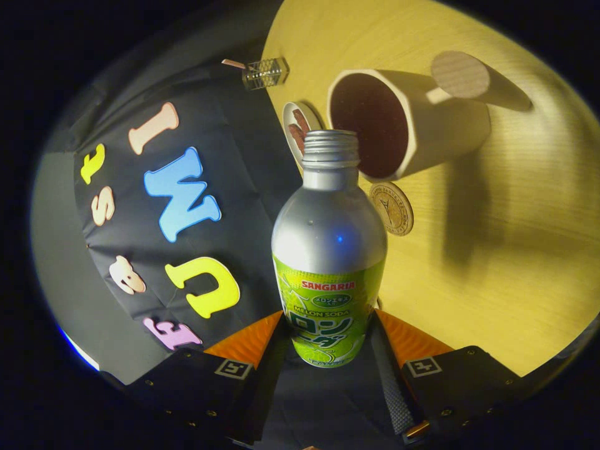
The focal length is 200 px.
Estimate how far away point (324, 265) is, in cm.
8.6
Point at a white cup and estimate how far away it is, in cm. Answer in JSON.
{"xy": [424, 125], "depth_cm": 7.3}
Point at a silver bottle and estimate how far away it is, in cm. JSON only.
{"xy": [329, 250], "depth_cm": 8.5}
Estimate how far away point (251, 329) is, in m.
0.109
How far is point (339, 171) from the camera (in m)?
0.087
